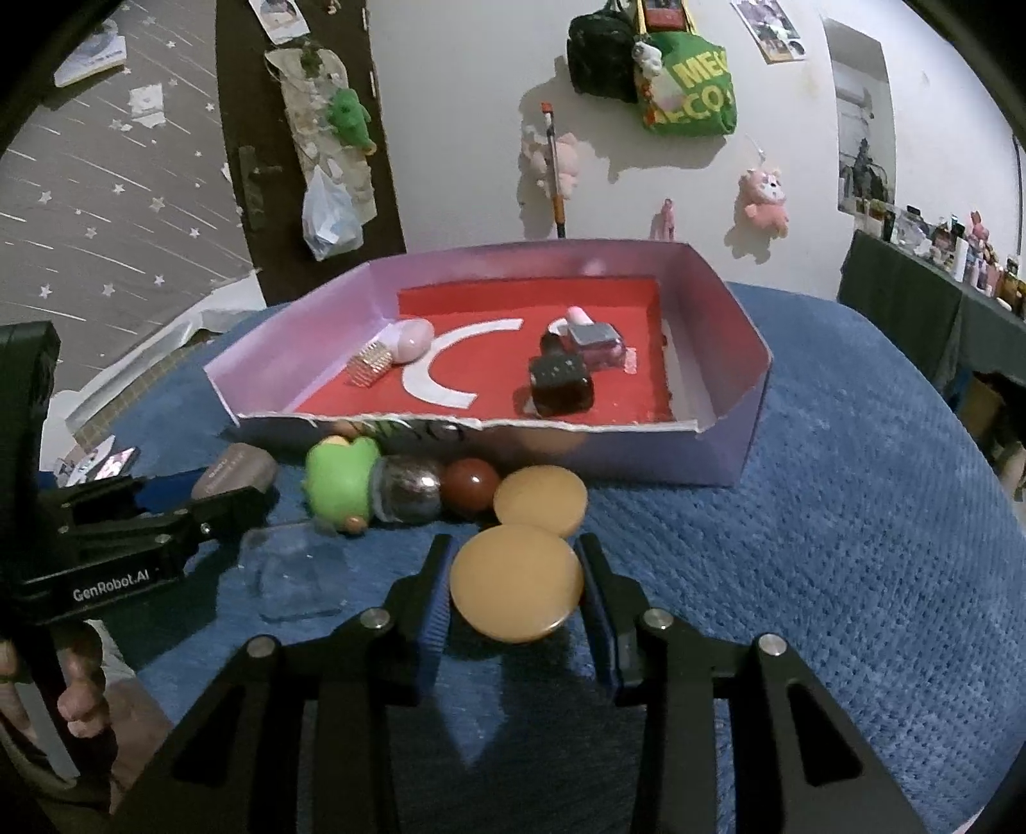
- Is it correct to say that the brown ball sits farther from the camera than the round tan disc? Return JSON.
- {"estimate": "yes"}
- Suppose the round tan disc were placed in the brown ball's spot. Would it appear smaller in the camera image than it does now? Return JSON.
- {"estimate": "yes"}
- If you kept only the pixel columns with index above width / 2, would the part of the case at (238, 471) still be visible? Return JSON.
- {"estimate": "no"}
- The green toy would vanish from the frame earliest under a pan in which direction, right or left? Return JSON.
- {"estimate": "right"}
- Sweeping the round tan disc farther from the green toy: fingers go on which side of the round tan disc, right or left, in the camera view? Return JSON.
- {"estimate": "left"}
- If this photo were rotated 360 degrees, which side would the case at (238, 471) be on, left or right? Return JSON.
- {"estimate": "left"}
